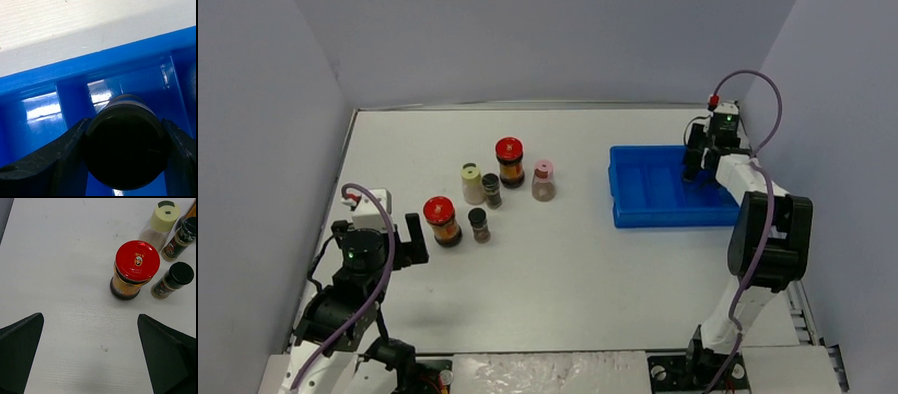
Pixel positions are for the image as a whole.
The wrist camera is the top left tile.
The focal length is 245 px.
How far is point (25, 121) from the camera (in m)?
0.229
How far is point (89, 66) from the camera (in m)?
0.146
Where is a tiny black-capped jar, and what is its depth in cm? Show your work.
Position in the image: (124, 156)
Opposite edges: (95, 116), (156, 177)
Size in the image = √((156 − 95)² + (177 − 116)²) = 86 px
True size ≈ 4.1 cm
Depth = focal length × true size / size in the image = 245 × 4.1 / 86 = 11.7 cm
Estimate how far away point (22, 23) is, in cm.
23.3
